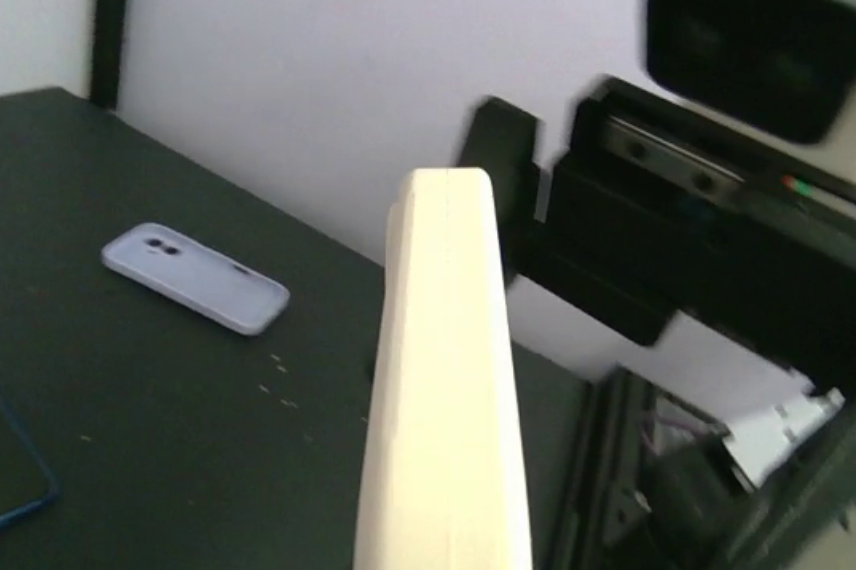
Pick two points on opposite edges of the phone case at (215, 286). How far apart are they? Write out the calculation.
True span ≈ 16.2 cm
Edge pixels: (116, 237), (276, 317)
Span in pixels = sqrt((276 - 116)^2 + (317 - 237)^2) = 179 px
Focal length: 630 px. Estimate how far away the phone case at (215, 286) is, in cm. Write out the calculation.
Depth = focal length * true span / span in pixels = 630 * 16.2 / 179 = 57.0 cm
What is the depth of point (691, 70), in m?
0.14
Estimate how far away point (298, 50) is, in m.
0.69
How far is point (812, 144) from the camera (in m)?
0.14
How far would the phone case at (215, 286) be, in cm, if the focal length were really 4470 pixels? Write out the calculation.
Depth = focal length * true span / span in pixels = 4470 * 16.2 / 179 = 404.5 cm
